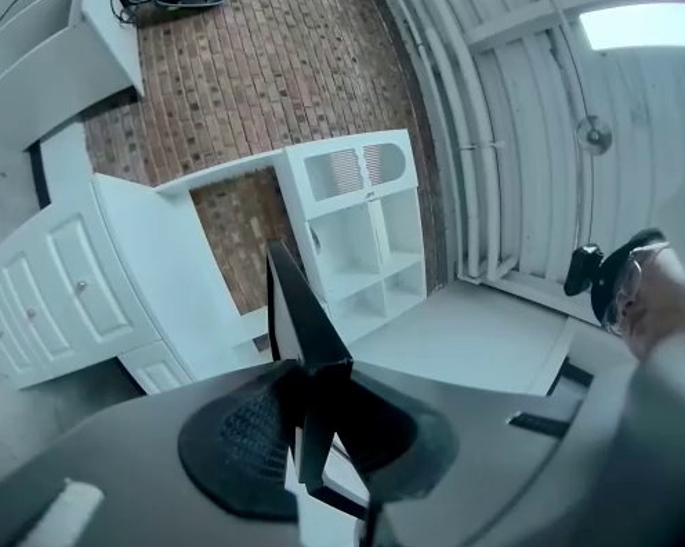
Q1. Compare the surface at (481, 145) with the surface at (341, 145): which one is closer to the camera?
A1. The surface at (341, 145).

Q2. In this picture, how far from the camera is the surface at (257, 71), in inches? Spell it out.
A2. Thirty-one inches.

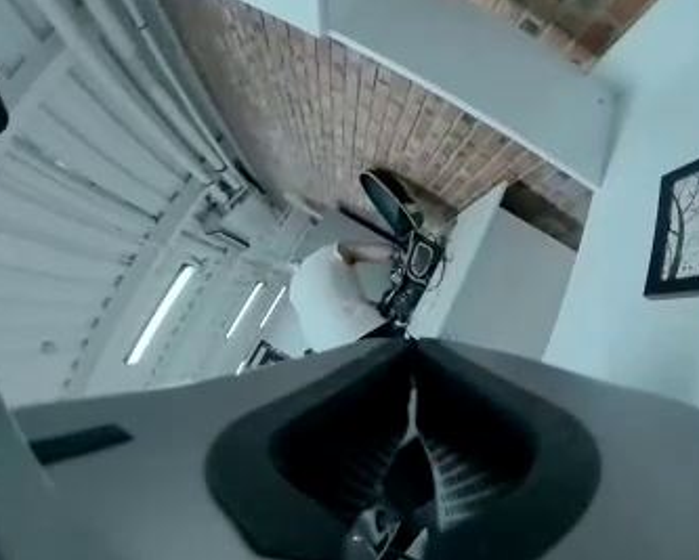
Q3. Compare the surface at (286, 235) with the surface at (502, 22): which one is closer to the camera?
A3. The surface at (502, 22).

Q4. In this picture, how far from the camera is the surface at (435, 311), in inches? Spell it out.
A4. Forty-two inches.

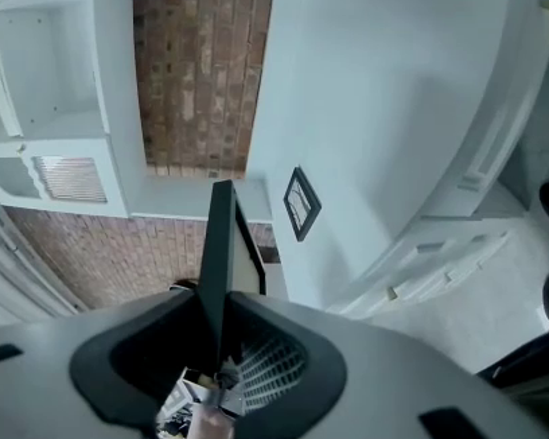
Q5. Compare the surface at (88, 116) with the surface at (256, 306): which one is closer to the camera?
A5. The surface at (256, 306).

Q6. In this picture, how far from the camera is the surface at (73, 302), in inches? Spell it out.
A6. Sixty-four inches.

